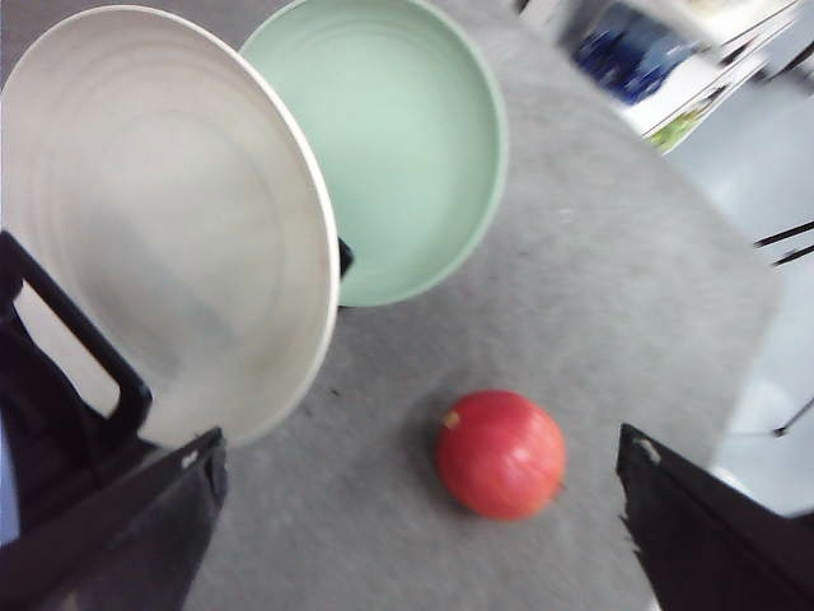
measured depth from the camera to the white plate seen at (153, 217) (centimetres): 31.9
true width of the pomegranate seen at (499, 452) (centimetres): 8.2
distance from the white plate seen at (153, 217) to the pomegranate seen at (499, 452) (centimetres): 23.8
